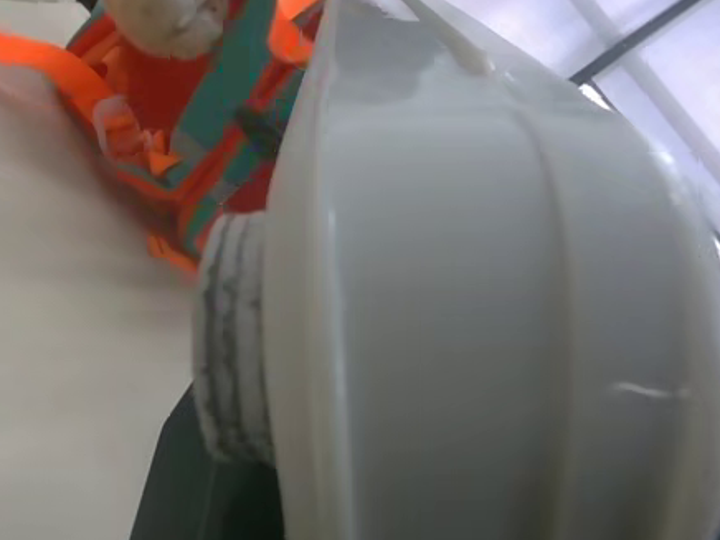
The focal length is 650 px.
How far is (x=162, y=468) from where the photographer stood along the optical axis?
0.215 ft

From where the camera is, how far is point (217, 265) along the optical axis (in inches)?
2.39

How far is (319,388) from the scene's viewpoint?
2.12 inches

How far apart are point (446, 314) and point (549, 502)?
18 millimetres

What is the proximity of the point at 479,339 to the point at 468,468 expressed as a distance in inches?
0.41

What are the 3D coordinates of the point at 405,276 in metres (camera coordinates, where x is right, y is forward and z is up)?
(0.004, 0.056, -0.001)

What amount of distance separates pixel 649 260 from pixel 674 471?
0.018m

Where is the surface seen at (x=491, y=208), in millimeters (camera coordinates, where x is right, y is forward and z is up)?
(12, 58, 5)

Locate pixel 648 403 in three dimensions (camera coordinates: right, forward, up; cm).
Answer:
(2.4, 5.6, -1.1)

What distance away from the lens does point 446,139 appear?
63 millimetres

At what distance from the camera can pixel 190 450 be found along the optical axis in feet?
0.215

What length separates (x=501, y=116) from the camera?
6.6 centimetres

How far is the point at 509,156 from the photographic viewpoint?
62 mm

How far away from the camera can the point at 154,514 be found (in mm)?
63

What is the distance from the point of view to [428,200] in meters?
0.059

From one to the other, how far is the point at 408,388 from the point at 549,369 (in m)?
0.012
